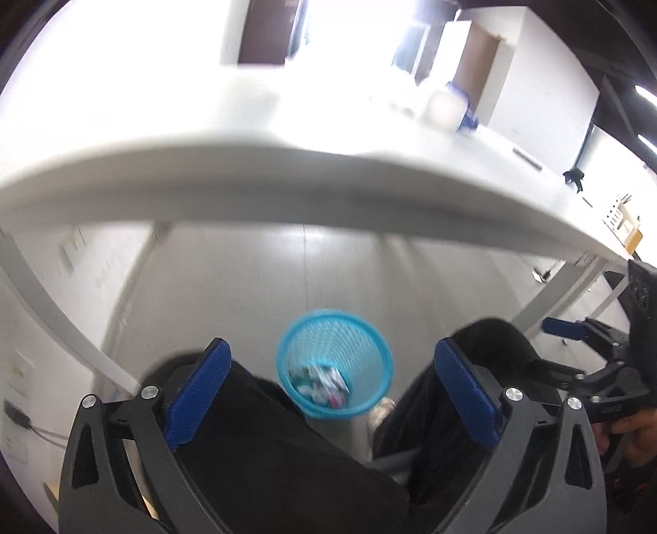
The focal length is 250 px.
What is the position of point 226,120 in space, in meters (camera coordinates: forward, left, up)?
(0.113, 0.058, 0.084)

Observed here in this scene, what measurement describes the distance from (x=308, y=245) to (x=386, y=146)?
3.429 ft

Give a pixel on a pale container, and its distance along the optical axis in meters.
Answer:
(446,107), 0.252 meters

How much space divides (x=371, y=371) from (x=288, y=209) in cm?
58.8

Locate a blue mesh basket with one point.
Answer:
[288, 357]

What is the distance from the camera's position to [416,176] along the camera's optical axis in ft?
0.397

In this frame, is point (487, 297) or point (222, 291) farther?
point (487, 297)

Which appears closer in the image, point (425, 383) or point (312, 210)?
point (312, 210)

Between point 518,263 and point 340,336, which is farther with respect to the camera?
point 518,263

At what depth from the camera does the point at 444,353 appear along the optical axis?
101 millimetres

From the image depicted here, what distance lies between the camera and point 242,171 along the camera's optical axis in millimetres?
105

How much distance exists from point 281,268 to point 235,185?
3.070 ft

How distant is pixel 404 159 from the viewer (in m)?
0.117

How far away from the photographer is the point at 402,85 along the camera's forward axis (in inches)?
10.91

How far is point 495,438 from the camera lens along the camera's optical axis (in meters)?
0.054

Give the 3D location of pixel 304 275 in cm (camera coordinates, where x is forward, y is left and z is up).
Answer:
(103.2, 11.0, -1.2)

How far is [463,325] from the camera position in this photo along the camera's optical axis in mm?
1015

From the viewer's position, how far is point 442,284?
3.829 ft

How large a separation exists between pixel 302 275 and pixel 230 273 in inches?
11.58
